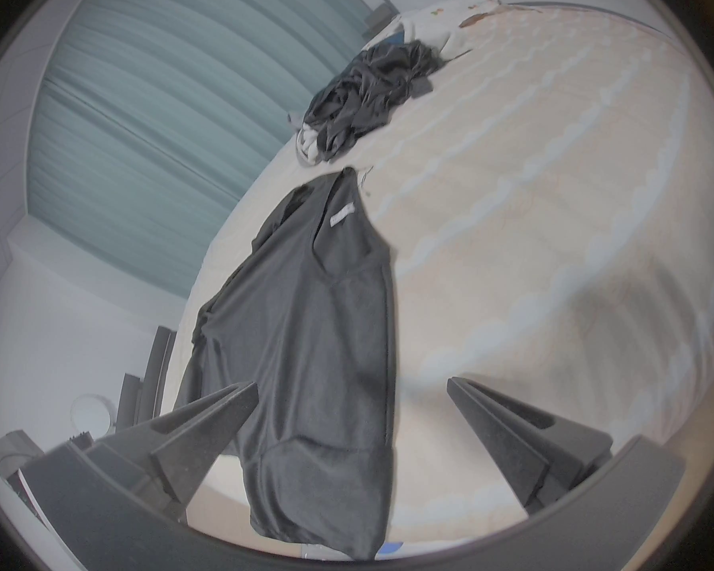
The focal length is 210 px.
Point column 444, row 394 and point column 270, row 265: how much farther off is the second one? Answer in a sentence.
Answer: Subtracting the depth of point column 444, row 394 from that of point column 270, row 265 gives 212 mm.
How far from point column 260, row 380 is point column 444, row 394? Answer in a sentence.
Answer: The estimated distance from point column 260, row 380 to point column 444, row 394 is 197 mm.
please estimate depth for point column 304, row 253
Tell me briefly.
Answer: Point column 304, row 253 sits 254 mm from the camera.
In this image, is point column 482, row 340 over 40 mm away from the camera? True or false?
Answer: True
